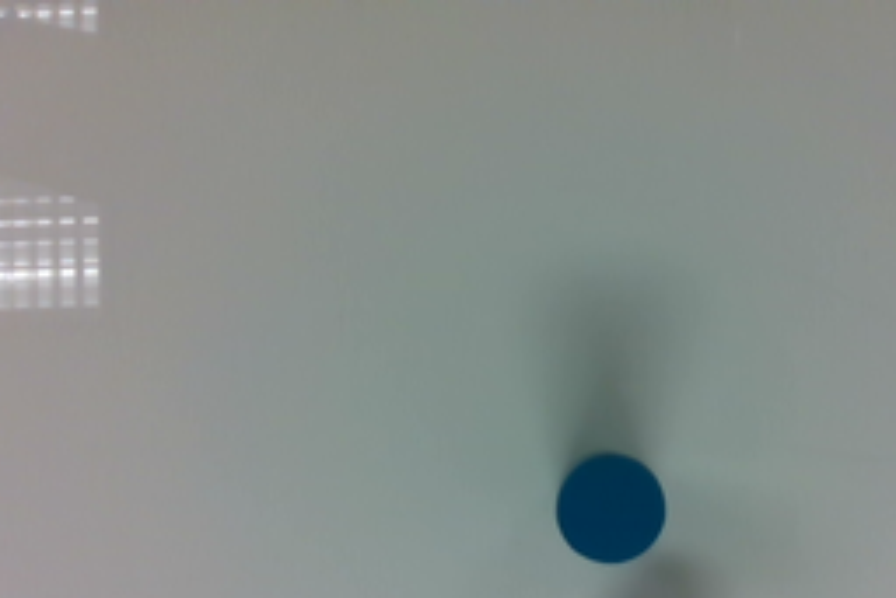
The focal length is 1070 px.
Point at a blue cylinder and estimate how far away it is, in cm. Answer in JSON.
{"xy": [614, 508], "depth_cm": 28.1}
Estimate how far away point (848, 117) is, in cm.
33.7
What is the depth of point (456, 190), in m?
0.339
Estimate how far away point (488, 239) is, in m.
0.338
